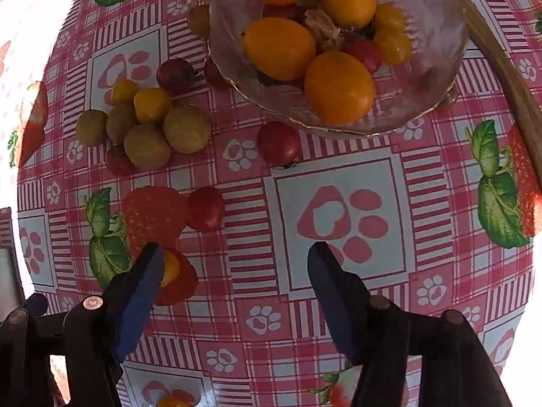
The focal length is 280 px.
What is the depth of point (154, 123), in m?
0.151
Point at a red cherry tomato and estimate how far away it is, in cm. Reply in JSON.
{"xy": [361, 49], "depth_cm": 12.0}
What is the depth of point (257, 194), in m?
0.149
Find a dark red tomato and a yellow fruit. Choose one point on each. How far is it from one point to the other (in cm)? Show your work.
Dark red tomato: at (205, 204), depth: about 13.9 cm
Yellow fruit: at (281, 46), depth: about 11.9 cm
Difference across the image: about 8.3 cm
Depth difference = 13.9 - 11.9 = 2.0 cm
Straight-line distance = sqrt(difference across the image^2 + depth difference^2) = sqrt(8.3^2 + 2.0^2) = 8.5 cm
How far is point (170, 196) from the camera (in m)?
0.162
